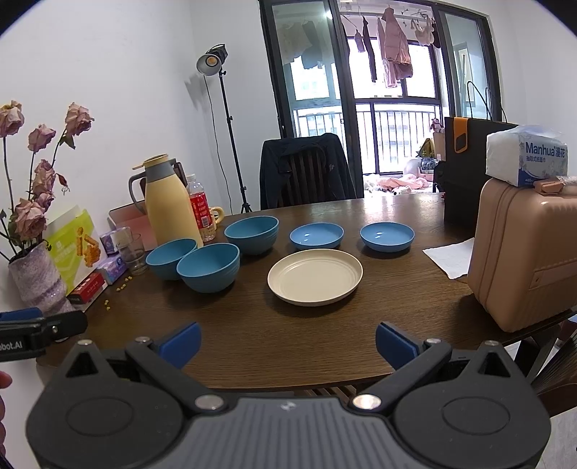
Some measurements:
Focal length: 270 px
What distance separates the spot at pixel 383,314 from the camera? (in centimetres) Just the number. 44.8
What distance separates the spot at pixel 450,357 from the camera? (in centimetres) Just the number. 7.8
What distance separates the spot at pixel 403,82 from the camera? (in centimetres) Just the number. 314.1
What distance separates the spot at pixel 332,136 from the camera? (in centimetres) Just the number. 147.4
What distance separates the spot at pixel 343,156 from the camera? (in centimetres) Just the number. 152.2
